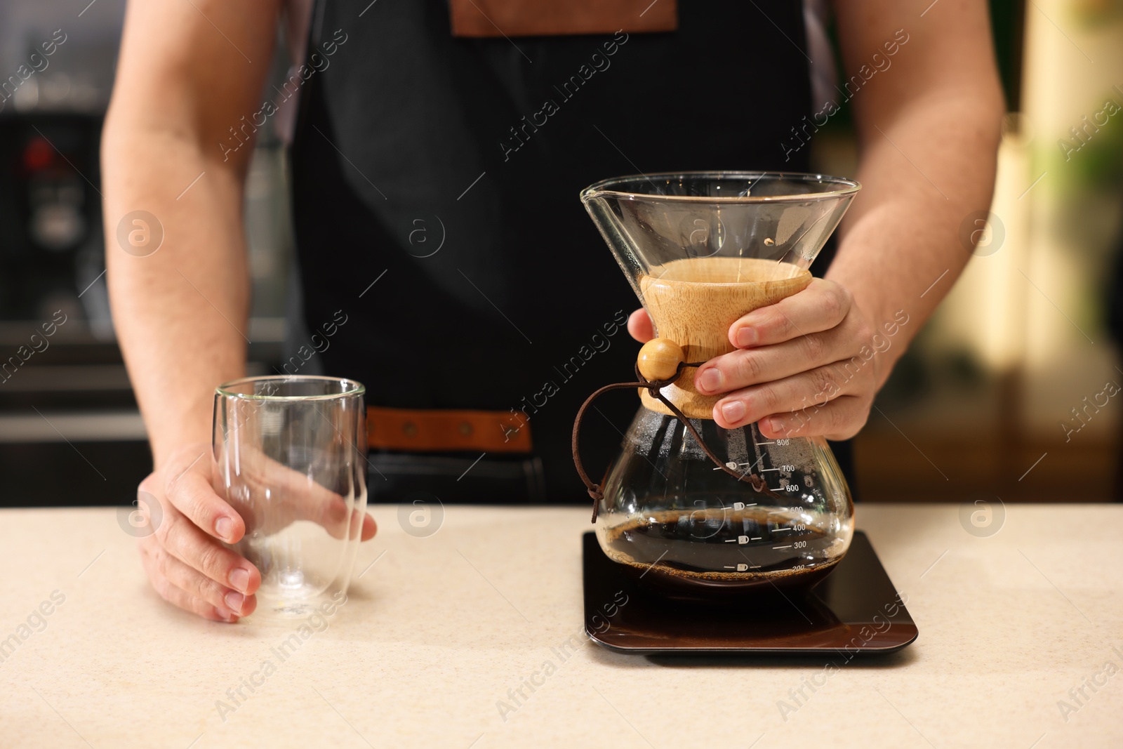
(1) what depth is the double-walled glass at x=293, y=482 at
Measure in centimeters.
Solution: 72.6 centimeters
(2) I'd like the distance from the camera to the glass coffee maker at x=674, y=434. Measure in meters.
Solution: 0.723 meters
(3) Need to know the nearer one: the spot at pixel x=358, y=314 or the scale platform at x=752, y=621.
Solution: the scale platform at x=752, y=621
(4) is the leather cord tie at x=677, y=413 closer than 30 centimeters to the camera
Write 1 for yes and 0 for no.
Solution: 0
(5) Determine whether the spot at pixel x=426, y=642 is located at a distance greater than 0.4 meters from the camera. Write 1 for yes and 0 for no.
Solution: 1
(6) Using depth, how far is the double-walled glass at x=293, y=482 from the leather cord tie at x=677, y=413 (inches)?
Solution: 7.6 inches
